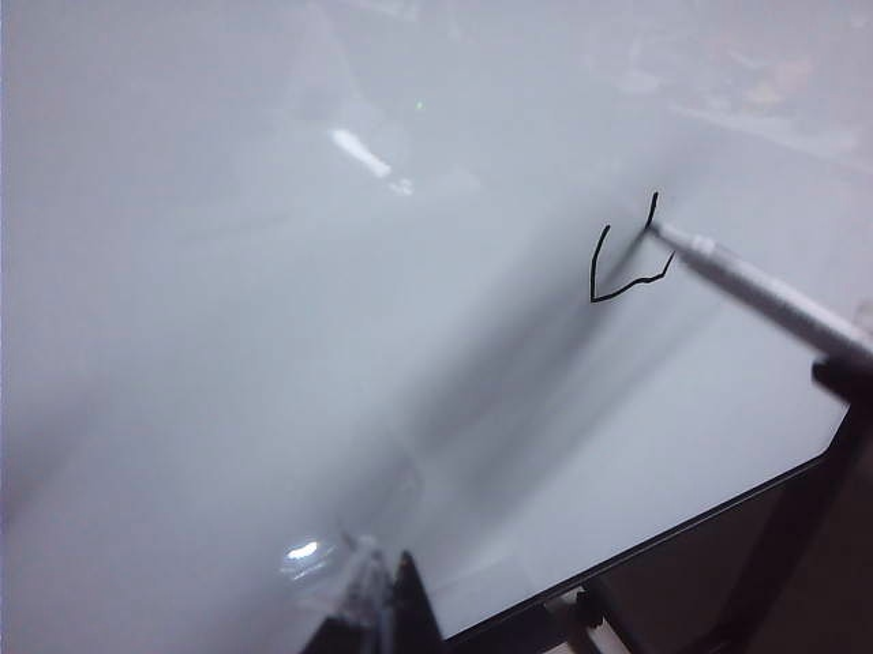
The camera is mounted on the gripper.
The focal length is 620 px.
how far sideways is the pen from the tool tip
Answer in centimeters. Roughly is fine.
right: 15 cm

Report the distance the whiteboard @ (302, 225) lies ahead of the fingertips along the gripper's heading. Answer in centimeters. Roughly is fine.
14 cm

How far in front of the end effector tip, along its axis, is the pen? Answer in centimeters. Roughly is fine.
16 cm

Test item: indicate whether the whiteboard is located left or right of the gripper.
left

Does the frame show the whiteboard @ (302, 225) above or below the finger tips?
above

